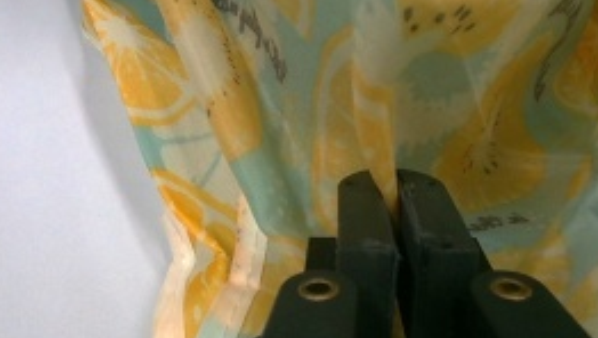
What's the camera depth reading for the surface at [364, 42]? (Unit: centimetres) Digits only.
8.8
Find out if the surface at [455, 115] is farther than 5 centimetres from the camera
yes
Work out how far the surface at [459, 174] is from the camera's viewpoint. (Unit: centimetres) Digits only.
11.6
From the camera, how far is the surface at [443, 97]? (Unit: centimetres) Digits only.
9.4
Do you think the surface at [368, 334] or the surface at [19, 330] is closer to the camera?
surface at [368, 334]
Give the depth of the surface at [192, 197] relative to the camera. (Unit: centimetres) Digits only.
12.2
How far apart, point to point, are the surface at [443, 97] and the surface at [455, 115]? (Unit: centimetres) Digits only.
0.6
